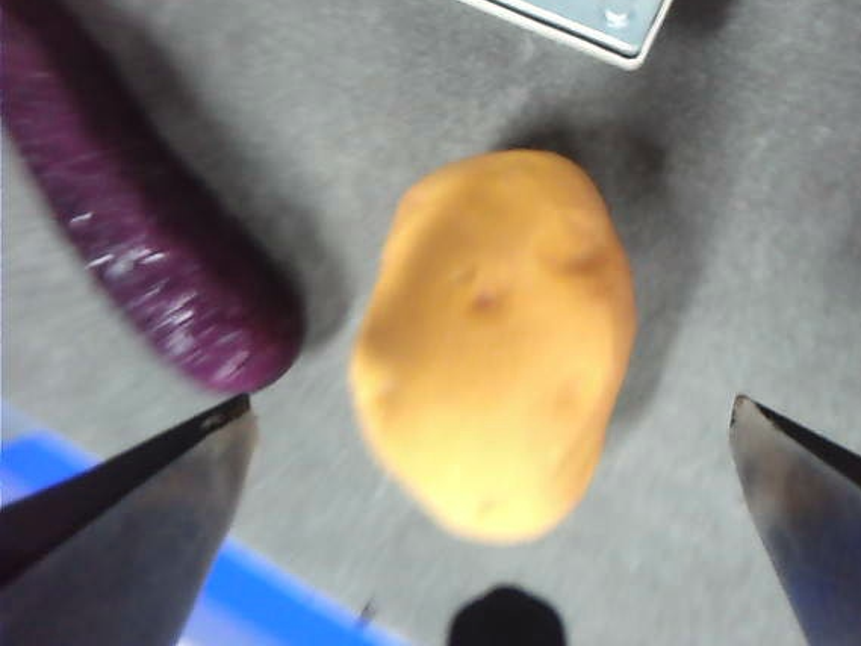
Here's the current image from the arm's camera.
fingertip offset to the potato = 0.0 inches to the right / 0.4 inches up / 0.4 inches forward
